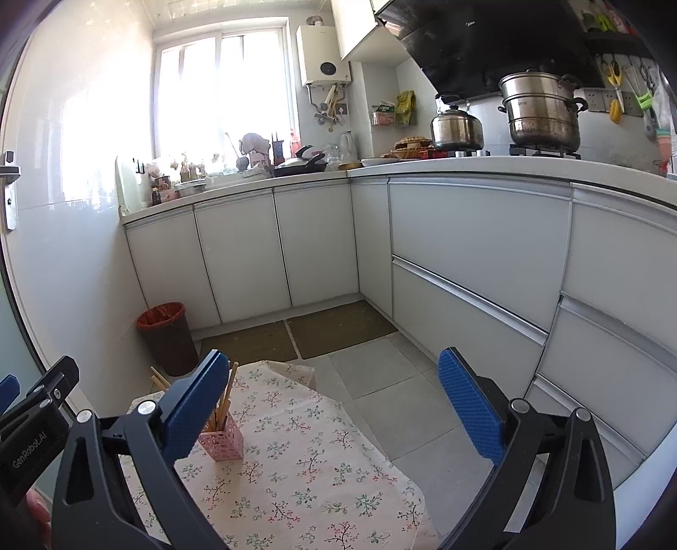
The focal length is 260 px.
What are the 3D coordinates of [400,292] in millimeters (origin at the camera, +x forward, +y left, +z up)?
(1086, -280, -58)

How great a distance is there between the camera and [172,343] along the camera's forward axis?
0.993m

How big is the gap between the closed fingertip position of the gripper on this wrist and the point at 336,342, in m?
1.133

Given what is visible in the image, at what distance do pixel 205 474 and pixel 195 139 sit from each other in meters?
1.936

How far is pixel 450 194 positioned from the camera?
2.173 feet

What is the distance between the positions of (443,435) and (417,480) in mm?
180

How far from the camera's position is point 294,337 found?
51.13 inches

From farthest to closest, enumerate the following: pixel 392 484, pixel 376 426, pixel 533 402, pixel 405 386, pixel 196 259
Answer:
pixel 196 259 > pixel 405 386 > pixel 376 426 > pixel 533 402 > pixel 392 484

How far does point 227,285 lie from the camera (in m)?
1.272

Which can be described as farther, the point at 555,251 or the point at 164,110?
the point at 164,110

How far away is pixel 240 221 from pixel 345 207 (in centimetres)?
55.0

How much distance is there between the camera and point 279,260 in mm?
1323

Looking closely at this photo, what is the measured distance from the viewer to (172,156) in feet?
4.670

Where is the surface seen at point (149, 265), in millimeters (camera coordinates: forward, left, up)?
(1088, 943, 72)

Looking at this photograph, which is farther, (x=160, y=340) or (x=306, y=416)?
(x=160, y=340)

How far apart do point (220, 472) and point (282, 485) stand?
13.5 centimetres

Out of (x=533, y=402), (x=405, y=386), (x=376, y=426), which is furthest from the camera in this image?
(x=405, y=386)

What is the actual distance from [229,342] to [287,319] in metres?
0.361

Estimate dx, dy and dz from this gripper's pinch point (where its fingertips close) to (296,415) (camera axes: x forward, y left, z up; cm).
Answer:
(40.5, 8.8, -27.5)

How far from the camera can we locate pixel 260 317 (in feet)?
4.643

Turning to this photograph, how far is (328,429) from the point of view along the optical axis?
49.3 cm

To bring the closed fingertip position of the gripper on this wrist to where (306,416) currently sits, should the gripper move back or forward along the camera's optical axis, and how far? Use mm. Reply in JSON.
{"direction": "forward", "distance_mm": 402}

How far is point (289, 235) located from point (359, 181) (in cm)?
44.1

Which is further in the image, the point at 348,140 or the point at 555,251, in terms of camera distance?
the point at 348,140

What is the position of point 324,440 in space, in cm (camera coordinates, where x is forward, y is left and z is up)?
(46.5, 2.0, -33.3)

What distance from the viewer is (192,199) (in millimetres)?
1064

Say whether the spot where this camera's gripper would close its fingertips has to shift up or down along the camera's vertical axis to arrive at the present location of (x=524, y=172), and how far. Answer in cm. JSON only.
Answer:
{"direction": "up", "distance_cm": 25.5}
